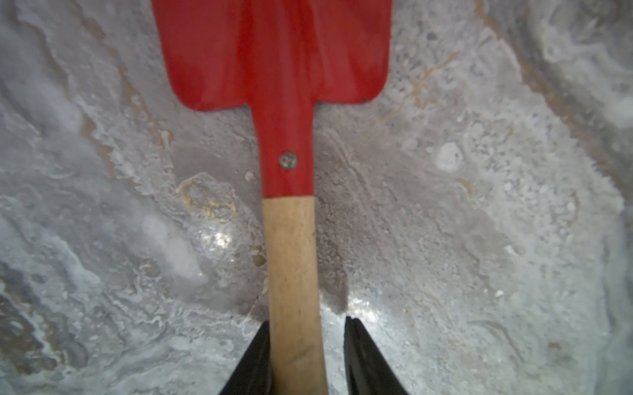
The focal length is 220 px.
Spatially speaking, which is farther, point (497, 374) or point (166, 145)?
point (497, 374)

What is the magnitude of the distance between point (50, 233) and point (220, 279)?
2.48 inches

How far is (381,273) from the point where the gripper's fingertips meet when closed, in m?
0.037

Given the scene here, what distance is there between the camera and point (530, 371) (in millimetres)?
120

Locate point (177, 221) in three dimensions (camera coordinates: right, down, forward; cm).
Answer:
(-5.0, 0.7, 8.4)

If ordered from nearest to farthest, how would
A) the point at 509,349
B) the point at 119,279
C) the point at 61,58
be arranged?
the point at 61,58 < the point at 119,279 < the point at 509,349

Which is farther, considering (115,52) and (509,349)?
(509,349)

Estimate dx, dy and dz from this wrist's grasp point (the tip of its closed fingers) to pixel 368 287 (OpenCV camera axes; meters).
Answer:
(0.025, -0.015, 0.002)

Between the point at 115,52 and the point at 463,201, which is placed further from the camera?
the point at 463,201

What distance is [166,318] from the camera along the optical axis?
9.5cm

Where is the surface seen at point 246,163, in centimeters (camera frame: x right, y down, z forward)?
(-2.3, -1.3, 7.9)

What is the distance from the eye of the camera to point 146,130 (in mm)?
74

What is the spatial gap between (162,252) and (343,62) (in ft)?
0.304

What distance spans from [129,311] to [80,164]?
5.8 cm

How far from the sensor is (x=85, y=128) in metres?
0.073

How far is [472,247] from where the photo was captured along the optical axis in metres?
0.096

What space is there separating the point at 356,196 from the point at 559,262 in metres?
0.102

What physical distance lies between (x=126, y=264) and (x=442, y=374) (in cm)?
15.8

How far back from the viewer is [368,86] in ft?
0.243

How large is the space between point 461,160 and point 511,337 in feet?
0.312

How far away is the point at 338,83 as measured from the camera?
0.073 m

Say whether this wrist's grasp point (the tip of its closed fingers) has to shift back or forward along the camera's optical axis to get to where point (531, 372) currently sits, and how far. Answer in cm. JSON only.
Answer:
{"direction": "forward", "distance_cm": 2.5}

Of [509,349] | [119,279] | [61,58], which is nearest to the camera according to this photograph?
[61,58]

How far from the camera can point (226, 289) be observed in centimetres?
9.2

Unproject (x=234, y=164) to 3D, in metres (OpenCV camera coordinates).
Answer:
(-0.027, -0.013, 0.079)

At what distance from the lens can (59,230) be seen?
0.269 ft

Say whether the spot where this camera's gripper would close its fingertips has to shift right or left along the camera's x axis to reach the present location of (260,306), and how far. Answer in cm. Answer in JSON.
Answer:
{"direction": "left", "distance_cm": 2.2}
